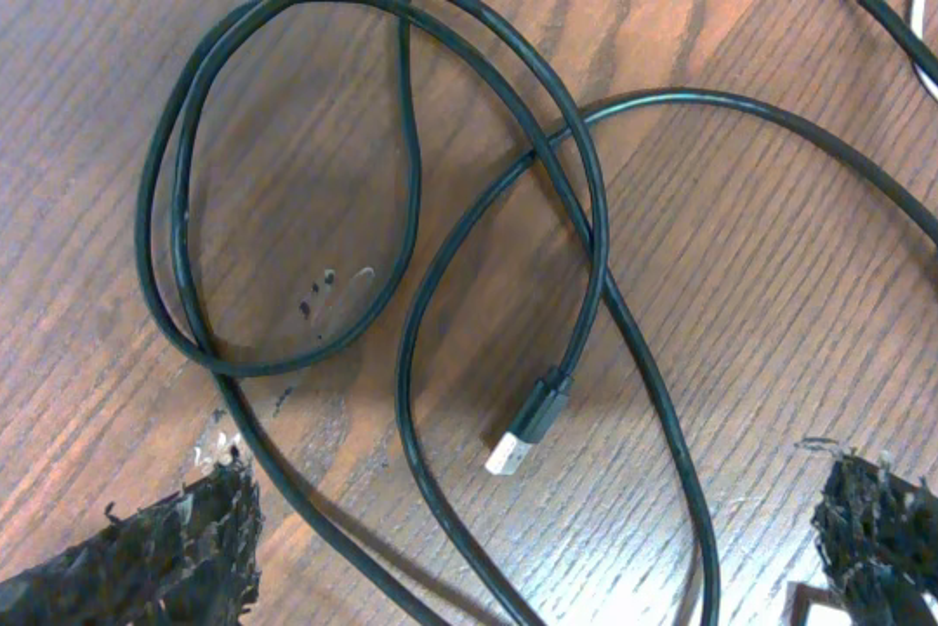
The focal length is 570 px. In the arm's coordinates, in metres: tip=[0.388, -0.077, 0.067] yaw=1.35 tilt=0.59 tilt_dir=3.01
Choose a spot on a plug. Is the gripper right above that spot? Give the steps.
Plug: at (546, 400)
Going straight down, the gripper lands at: (542, 466)
Error right in the picture ≈ 0.001 m
Error up in the picture ≈ 0.019 m
Picture right, in the arm's axes = (cos(yaw), sin(yaw)) = (cos(1.35), sin(1.35)) = (0.219, 0.976)
Picture up, in the arm's axes = (-sin(yaw), cos(yaw)) = (-0.976, 0.219)
Move = error right × picture right + error up × picture up = 0.001 × (0.219, 0.976) + 0.019 × (-0.976, 0.219) = (-0.018, 0.005) m
Target = tip + move = (0.388, -0.077) + (-0.018, 0.005) = (0.370, -0.072) m
Length of the move = √((-0.018)² + 0.005²) = 0.019 m
Lined up (within 0.02 m)? 0.019 < 0.02, so yes
